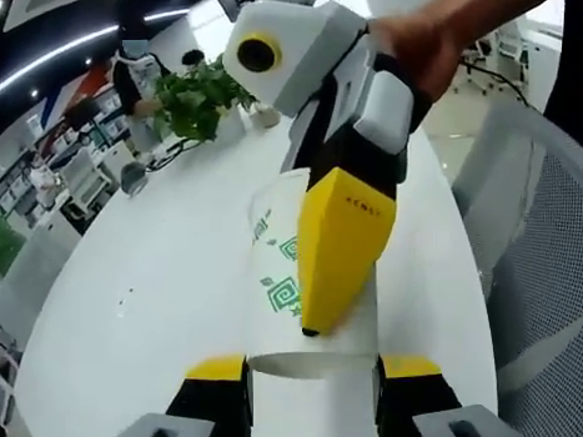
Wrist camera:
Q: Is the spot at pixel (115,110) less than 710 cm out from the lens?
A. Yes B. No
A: A
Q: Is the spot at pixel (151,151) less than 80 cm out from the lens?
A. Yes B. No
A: B
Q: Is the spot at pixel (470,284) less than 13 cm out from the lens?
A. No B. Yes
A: A
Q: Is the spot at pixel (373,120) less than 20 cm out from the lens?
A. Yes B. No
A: A
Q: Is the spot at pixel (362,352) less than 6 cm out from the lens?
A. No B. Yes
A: A
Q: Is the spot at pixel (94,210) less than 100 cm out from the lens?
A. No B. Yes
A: A
